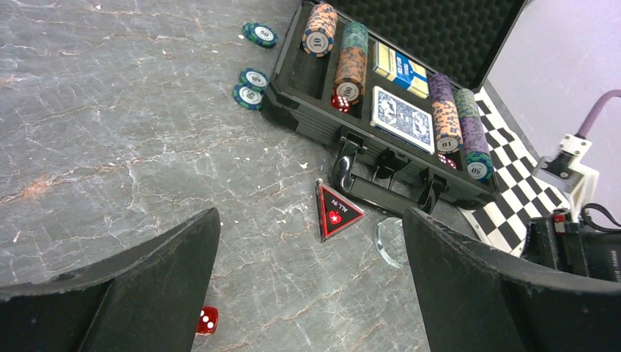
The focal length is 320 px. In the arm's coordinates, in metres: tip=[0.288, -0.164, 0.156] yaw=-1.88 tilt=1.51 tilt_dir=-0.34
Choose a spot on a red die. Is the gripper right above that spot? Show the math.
Red die: at (208, 323)
Where the gripper would land: (232, 294)
Error right in the picture: about -0.017 m
Error up in the picture: about -0.025 m
Picture right, in the arm's axes = (cos(yaw), sin(yaw)) = (cos(-1.88), sin(-1.88)) = (-0.304, -0.953)
Picture up, in the arm's axes = (-sin(yaw), cos(yaw)) = (0.953, -0.304)
Move = error right * picture right + error up * picture up = -0.017 * (-0.304, -0.953) + (-0.025) * (0.953, -0.304) = (-0.019, 0.024) m
Goal = tip + move = (0.288, -0.164) + (-0.019, 0.024) = (0.269, -0.140) m
Distance to move = sqrt((-0.019)^2 + 0.024^2) = 0.031 m
Lined up (within 0.02 m)? 0.031 >= 0.02, so no
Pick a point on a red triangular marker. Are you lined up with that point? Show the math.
Red triangular marker: at (341, 214)
Where the gripper would land: (232, 294)
Error right in the picture: about 0.101 m
Error up in the picture: about 0.093 m
Picture right, in the arm's axes = (cos(yaw), sin(yaw)) = (cos(-1.88), sin(-1.88)) = (-0.304, -0.953)
Picture up, in the arm's axes = (-sin(yaw), cos(yaw)) = (0.953, -0.304)
Move = error right * picture right + error up * picture up = 0.101 * (-0.304, -0.953) + 0.093 * (0.953, -0.304) = (0.058, -0.125) m
Goal = tip + move = (0.288, -0.164) + (0.058, -0.125) = (0.346, -0.289) m
Distance to move = sqrt(0.058^2 + (-0.125)^2) = 0.138 m
Lined up (within 0.02 m)? 0.138 >= 0.02, so no
